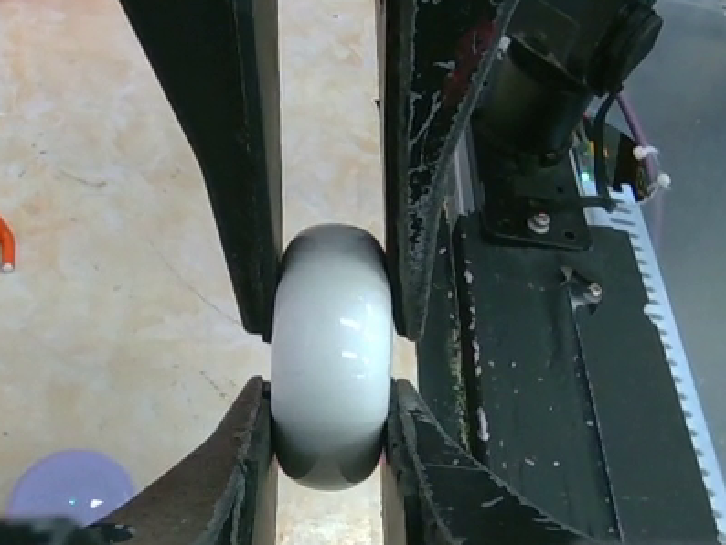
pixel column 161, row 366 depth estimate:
33.3 centimetres
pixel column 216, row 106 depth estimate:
9.7 centimetres
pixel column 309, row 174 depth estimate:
43.9 centimetres
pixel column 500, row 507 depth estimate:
8.3 centimetres
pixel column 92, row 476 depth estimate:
27.3 centimetres
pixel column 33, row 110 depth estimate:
41.7 centimetres
